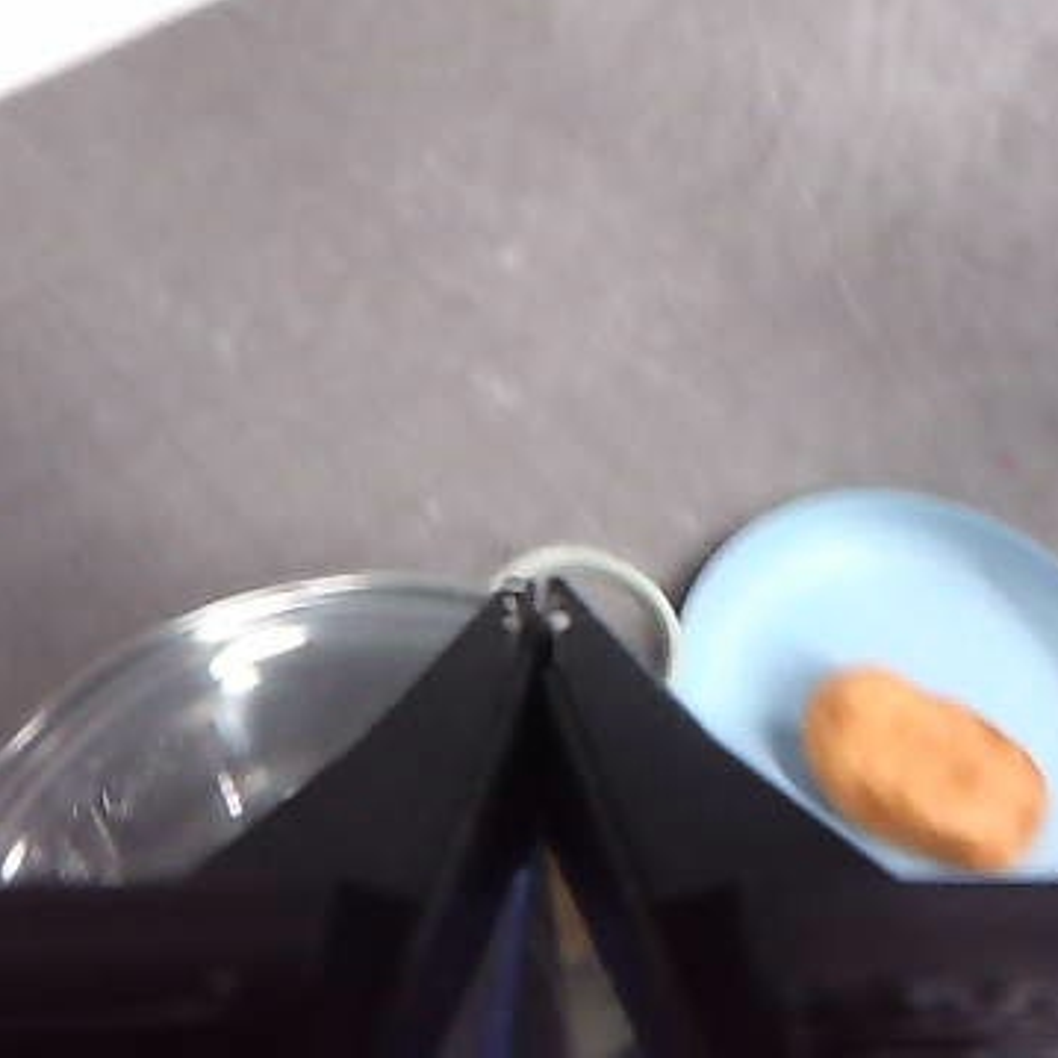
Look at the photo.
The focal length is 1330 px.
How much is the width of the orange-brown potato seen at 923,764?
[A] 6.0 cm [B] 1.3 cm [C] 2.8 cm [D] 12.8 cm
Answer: A
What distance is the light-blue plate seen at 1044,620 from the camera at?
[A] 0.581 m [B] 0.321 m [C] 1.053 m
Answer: A
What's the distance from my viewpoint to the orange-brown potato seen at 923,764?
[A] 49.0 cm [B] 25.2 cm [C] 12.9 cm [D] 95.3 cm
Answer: A
